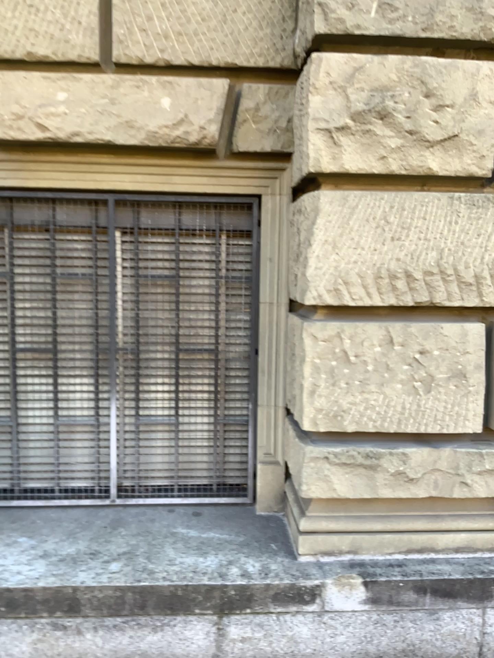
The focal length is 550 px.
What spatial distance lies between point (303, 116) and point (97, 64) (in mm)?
959

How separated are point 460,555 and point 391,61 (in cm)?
201

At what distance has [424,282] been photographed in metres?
2.16

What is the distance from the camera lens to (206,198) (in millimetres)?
2635

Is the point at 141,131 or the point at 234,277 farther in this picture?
the point at 234,277

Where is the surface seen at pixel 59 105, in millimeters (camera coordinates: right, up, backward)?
(-793, 919, -2336)

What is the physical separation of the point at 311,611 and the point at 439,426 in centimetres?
90

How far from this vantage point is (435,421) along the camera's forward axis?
223cm

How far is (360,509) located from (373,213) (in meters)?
1.21

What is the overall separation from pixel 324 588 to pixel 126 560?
80 cm

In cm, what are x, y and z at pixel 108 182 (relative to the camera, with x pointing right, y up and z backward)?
(-63, 64, -252)

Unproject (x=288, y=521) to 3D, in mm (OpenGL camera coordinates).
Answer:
(193, -915, -2516)

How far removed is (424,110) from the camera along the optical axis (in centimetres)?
211

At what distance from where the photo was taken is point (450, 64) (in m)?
2.12

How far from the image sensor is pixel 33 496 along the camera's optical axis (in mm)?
2789

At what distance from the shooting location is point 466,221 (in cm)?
215

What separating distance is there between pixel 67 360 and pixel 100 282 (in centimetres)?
42

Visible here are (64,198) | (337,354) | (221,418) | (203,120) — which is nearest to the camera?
(337,354)

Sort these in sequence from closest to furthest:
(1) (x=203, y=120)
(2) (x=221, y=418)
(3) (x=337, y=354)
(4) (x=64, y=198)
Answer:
(3) (x=337, y=354)
(1) (x=203, y=120)
(4) (x=64, y=198)
(2) (x=221, y=418)

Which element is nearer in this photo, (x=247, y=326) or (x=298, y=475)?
(x=298, y=475)

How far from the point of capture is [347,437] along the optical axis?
2.23 meters

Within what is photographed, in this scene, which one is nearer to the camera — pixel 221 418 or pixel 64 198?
pixel 64 198

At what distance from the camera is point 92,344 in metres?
2.74
